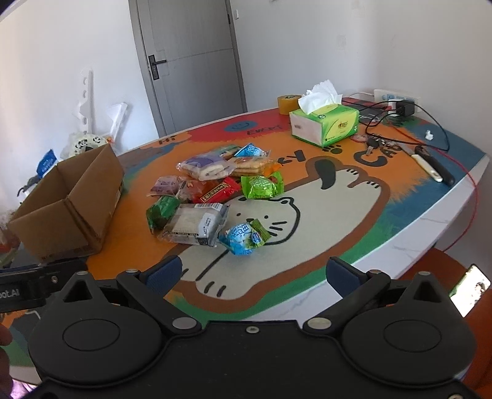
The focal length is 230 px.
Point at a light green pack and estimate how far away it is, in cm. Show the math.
Location: (261, 185)
Edges: (242, 189), (283, 183)
Apparent span = sqrt((283 - 242)^2 + (189 - 183)^2) = 41 px
Physical span: about 5.9 cm
Distance from the camera = focal length * physical span / apparent span = 230 * 5.9 / 41 = 33.1 cm
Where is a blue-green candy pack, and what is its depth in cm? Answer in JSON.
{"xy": [244, 236], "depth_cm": 24.0}
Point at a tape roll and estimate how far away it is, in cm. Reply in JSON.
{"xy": [287, 102], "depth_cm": 63.3}
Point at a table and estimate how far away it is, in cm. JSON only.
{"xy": [415, 221], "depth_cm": 24.6}
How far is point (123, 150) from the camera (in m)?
1.813
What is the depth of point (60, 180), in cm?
36.7
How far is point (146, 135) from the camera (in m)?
1.849
